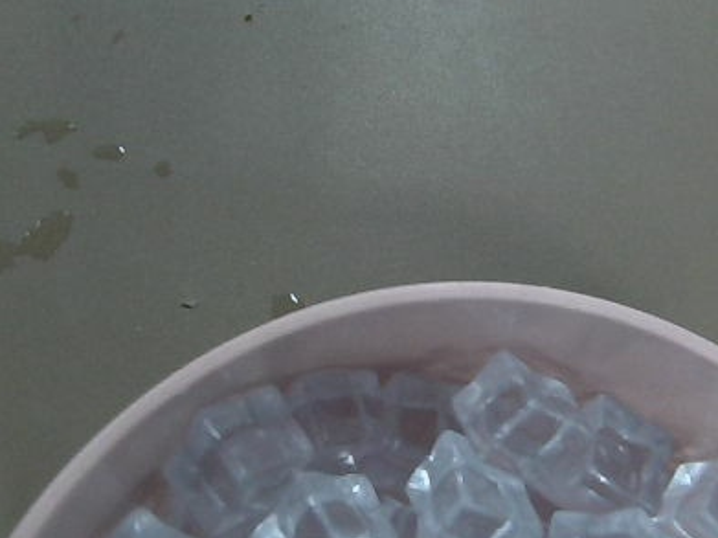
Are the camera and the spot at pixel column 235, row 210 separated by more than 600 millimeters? no
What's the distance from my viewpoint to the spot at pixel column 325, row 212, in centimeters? 27
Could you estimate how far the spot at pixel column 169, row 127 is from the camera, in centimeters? 27
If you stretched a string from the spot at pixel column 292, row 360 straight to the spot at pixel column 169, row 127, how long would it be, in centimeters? 12
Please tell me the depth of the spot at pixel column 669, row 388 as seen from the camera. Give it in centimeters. 18
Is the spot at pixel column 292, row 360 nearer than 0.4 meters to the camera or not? yes
